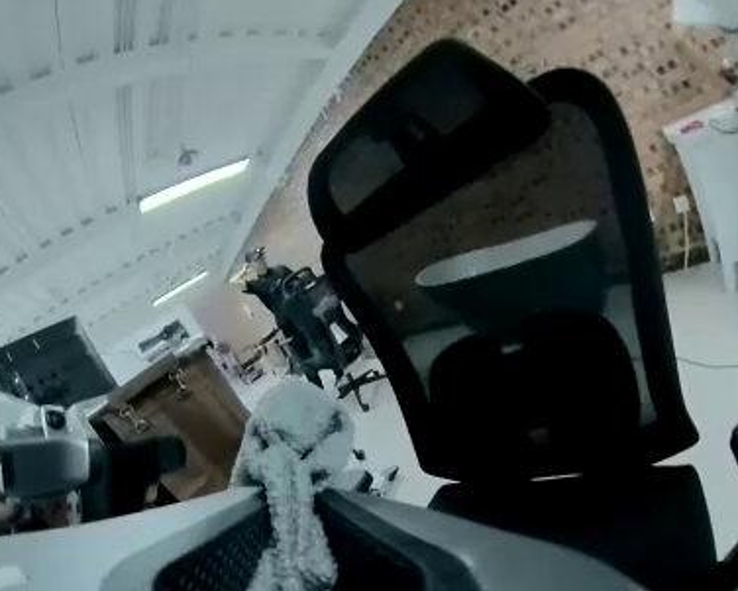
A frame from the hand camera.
Taking depth into account, the surface at x=48, y=209 and the surface at x=61, y=213 are 0.16 meters apart.
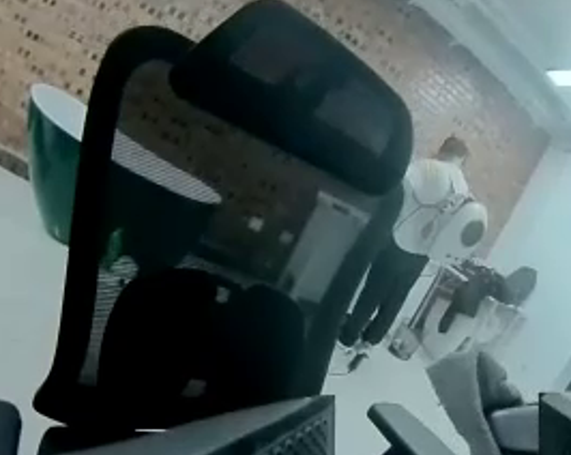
Taking depth into account, the surface at x=155, y=125 and the surface at x=563, y=54 are 3.20 meters apart.
